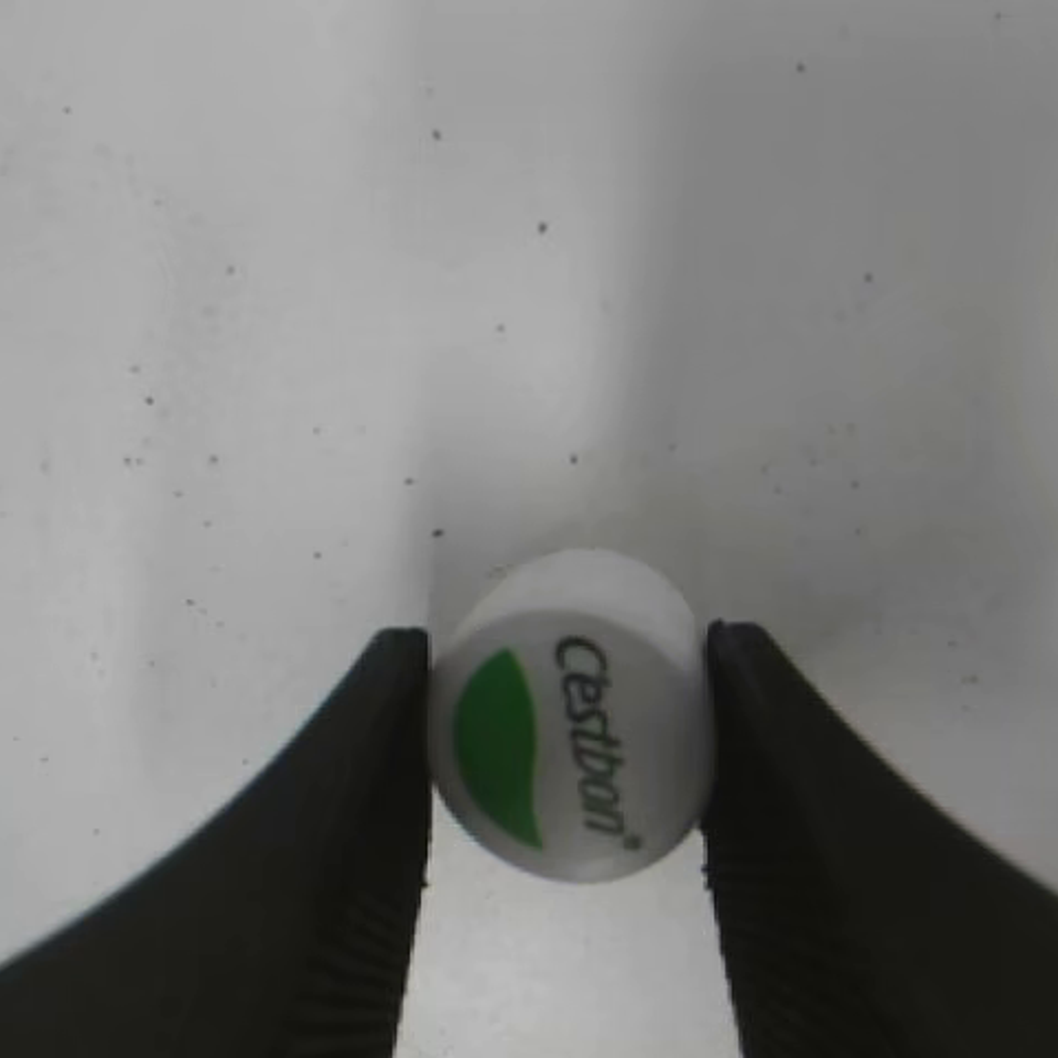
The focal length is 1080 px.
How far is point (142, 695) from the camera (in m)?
0.138
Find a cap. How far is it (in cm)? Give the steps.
Pixel: (574, 748)
Edges: (570, 552), (570, 882)
Size in the image = 882 - 552 = 330 px
Physical size ≈ 3.4 cm
Distance = focal length * physical size / size in the image = 1080 * 3.4 / 330 = 11.1 cm
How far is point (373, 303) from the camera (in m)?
0.125
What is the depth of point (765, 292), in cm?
12.0
